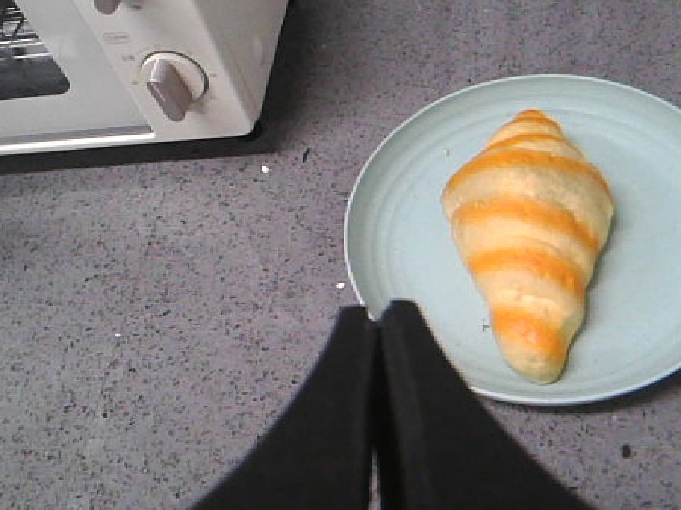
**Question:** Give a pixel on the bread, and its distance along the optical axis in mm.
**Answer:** (x=528, y=241), 343 mm

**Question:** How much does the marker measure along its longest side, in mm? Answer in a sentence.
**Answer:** I can't spot any marker.

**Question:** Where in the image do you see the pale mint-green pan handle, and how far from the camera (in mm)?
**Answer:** I can't spot any pale mint-green pan handle.

